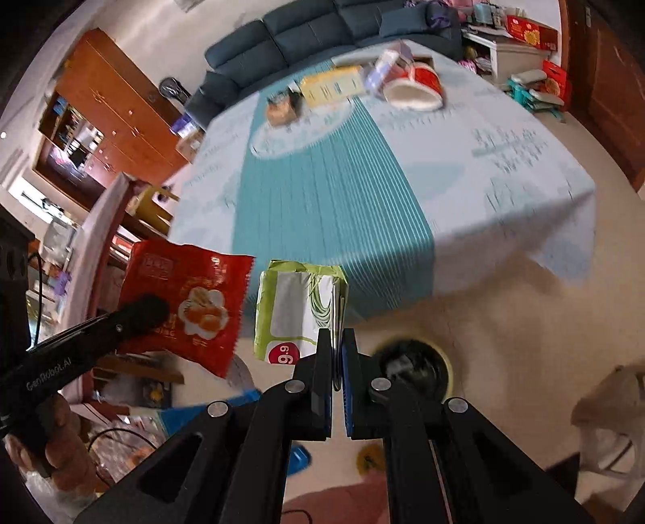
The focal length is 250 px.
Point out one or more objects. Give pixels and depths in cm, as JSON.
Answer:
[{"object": "round bin", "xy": [415, 364], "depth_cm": 69.5}]

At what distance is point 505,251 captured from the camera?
0.804ft

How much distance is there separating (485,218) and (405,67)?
0.831 feet

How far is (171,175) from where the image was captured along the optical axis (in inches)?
91.56

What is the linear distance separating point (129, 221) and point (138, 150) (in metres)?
1.627

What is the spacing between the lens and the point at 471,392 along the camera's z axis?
650 millimetres

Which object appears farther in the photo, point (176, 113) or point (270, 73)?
point (176, 113)

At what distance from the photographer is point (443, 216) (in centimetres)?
19.2

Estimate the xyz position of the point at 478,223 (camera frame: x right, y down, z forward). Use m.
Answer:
(0.129, -0.046, 0.190)

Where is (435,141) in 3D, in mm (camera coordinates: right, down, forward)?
(112, -147, 227)

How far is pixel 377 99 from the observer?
0.973 ft

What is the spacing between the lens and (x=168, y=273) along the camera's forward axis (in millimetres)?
118

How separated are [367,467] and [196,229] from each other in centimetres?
83.2

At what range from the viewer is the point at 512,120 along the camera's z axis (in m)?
0.205

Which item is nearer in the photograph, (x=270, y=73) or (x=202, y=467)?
(x=202, y=467)

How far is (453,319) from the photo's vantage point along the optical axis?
0.768 meters

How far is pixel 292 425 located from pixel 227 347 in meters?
0.077

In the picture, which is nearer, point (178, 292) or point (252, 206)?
point (178, 292)
